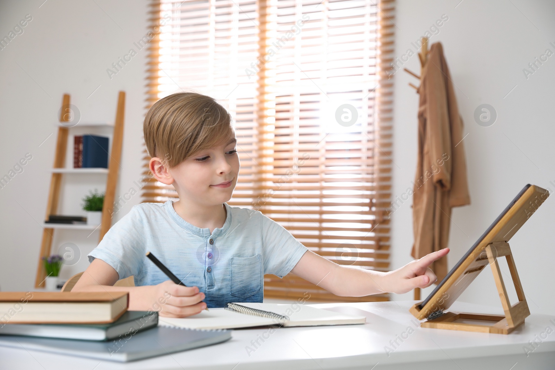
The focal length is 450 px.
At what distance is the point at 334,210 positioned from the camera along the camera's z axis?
2.57 m

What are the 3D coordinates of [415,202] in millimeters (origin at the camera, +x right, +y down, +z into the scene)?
(644, 81, 2076)

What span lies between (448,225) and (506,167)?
50 centimetres

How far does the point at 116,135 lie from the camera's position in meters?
3.03

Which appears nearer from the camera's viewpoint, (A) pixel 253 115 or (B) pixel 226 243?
(B) pixel 226 243

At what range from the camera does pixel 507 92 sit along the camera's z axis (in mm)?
2203

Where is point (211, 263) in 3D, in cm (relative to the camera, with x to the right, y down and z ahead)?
(-16, 19, 109)

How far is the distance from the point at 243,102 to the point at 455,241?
1489 mm

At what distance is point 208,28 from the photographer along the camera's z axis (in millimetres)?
2967

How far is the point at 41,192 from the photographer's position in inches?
127

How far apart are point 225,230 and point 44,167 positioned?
2.63m

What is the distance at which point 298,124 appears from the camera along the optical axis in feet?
8.79

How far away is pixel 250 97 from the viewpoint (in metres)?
2.82

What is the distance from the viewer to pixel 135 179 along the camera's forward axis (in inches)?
119

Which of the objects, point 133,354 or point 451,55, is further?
point 451,55

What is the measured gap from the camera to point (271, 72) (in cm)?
278

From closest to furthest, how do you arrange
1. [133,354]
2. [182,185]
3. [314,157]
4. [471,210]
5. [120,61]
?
[133,354]
[182,185]
[471,210]
[314,157]
[120,61]

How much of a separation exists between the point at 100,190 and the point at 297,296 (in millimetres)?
1581

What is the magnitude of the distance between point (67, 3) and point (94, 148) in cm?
118

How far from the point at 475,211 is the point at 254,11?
1793mm

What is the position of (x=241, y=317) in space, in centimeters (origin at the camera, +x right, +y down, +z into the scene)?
(-6, 22, 74)

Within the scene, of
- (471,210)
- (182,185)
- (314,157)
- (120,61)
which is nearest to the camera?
(182,185)
